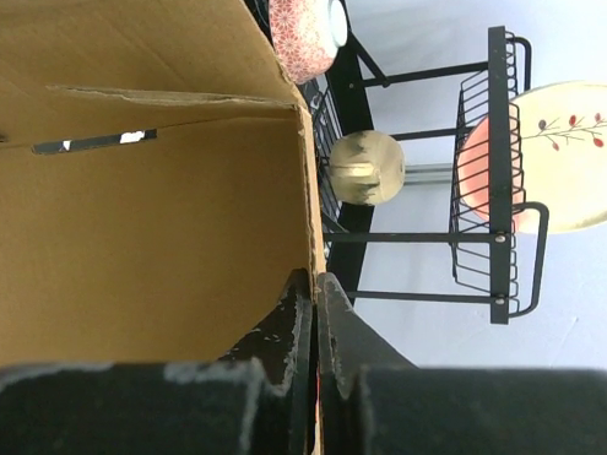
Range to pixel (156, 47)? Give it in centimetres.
~13.5 cm
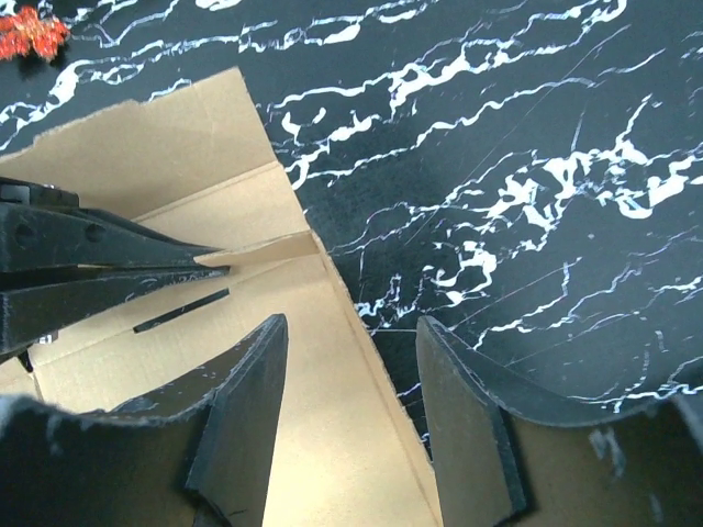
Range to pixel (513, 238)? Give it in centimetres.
~27.1 cm
